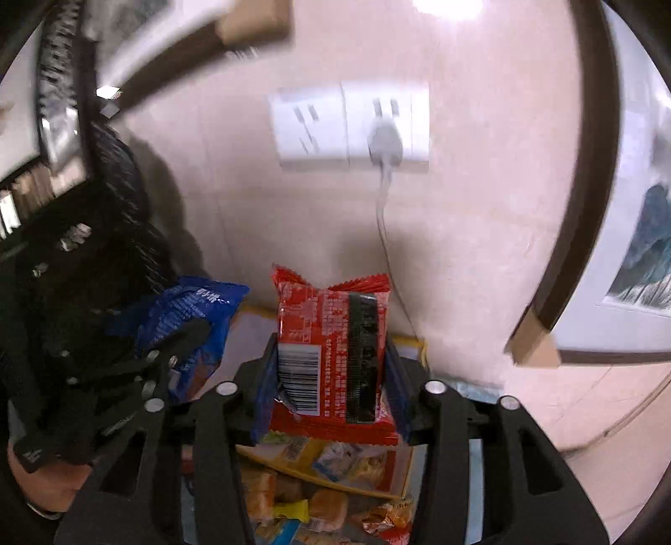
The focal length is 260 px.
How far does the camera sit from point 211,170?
32.9 cm

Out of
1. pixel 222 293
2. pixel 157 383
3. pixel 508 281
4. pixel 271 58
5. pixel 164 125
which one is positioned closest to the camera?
pixel 157 383

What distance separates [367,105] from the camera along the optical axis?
215 millimetres

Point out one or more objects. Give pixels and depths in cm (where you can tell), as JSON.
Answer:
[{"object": "red snack packet", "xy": [331, 348], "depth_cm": 10.0}, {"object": "yellow-rimmed tray", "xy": [403, 482]}]

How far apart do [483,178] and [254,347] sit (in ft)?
1.582

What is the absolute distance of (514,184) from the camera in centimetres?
20.9

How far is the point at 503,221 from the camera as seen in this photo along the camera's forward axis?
23.8 centimetres

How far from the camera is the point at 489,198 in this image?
23.1 centimetres

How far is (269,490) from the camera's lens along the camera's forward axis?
0.777 feet

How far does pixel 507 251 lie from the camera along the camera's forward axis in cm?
25.5

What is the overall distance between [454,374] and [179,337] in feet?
1.461

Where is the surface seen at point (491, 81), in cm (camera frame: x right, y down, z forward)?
(15.1, -18.3, 15.8)

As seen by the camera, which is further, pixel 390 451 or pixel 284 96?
pixel 390 451

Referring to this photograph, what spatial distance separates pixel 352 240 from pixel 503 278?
0.666 ft

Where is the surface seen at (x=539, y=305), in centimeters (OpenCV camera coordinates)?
(26.4, 4.0, 25.1)

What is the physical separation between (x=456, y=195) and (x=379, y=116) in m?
0.114

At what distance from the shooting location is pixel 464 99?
181mm
